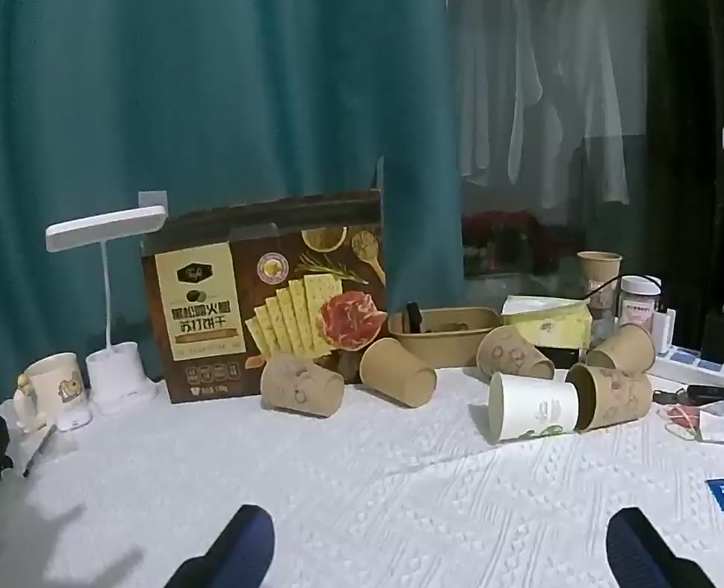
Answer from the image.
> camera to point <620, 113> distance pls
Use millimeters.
1237 millimeters
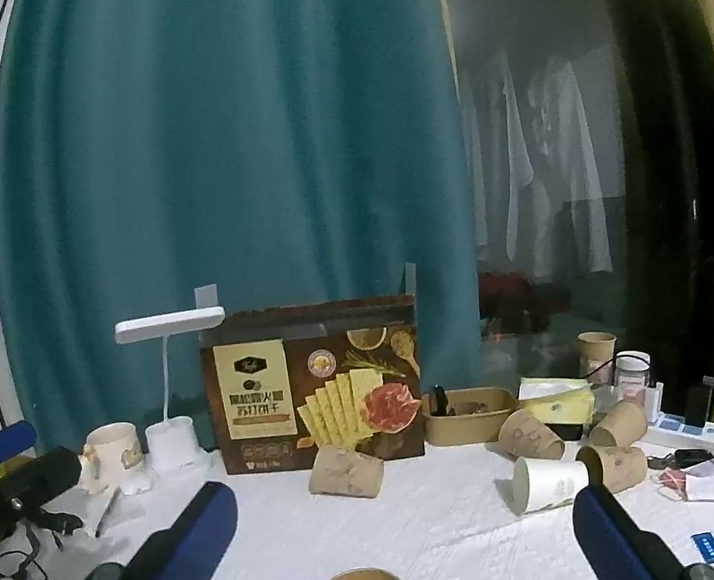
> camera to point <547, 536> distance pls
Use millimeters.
386 millimeters
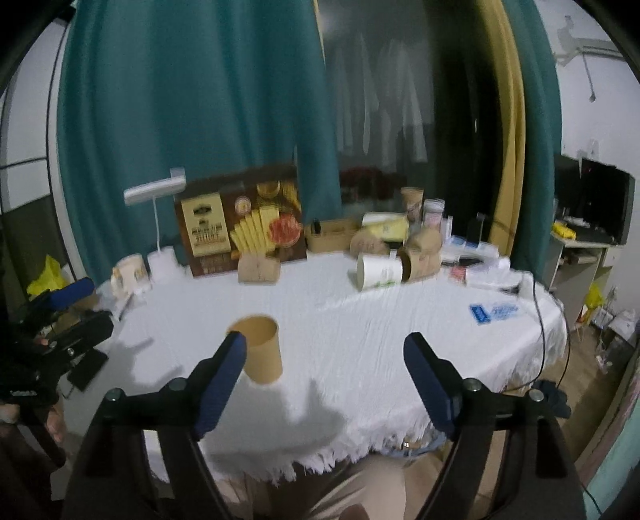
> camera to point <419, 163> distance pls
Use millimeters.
1300 millimeters
